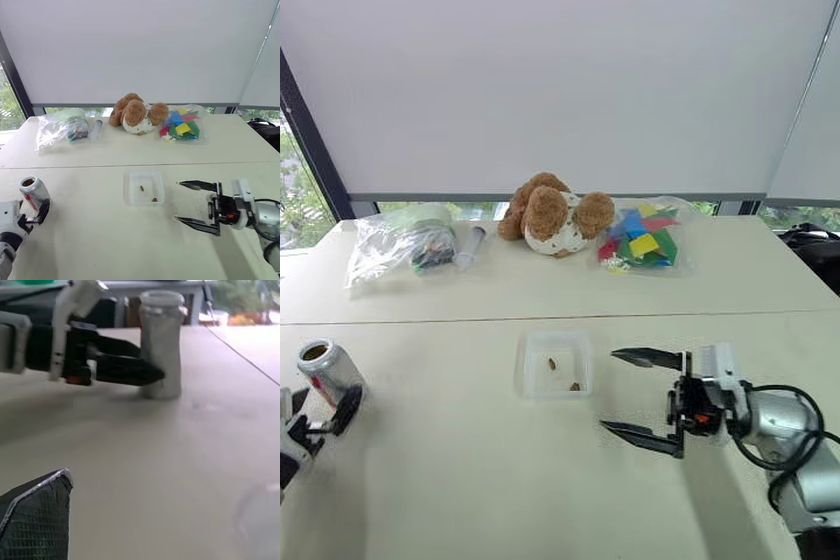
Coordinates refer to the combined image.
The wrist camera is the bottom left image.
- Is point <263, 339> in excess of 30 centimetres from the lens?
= Yes
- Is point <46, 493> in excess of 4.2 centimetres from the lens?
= Yes
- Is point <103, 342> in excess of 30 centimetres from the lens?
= Yes
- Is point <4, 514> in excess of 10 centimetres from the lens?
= No
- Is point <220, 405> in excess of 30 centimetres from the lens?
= Yes
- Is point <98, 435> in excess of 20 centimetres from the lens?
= Yes
